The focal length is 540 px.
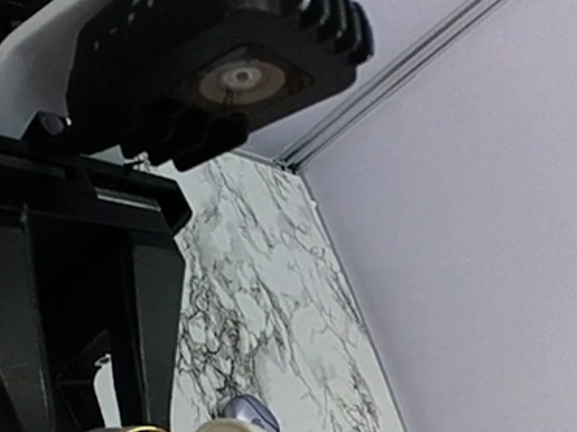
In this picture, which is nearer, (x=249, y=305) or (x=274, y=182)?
(x=249, y=305)

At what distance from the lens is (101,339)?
13.1 cm

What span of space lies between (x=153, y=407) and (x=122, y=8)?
0.283 feet

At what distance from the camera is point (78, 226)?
121 mm

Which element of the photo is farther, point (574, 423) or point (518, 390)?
point (518, 390)

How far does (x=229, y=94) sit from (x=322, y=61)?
0.060 ft

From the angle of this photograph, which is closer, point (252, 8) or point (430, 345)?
point (252, 8)

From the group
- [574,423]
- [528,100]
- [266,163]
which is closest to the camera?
[574,423]

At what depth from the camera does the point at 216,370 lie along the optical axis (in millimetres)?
522

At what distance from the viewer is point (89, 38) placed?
93 millimetres

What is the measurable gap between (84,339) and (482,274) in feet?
2.231

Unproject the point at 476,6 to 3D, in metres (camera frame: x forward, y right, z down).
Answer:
(0.784, 0.306, -0.334)

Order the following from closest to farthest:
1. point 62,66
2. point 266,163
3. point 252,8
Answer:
point 252,8 < point 62,66 < point 266,163

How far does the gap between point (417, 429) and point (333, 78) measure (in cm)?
74.8

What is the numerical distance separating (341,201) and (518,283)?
0.329 m

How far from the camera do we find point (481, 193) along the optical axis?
0.747 metres

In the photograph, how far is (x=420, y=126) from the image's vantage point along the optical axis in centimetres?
82.6

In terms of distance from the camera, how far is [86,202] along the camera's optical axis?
0.125m

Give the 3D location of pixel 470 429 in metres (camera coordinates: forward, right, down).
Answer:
(0.689, 0.265, 0.293)

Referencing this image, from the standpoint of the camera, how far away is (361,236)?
33.84 inches

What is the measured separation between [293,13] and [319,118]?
850 mm

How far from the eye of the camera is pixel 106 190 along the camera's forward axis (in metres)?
0.135

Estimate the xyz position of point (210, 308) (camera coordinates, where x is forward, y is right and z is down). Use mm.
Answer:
(569, -83, 100)
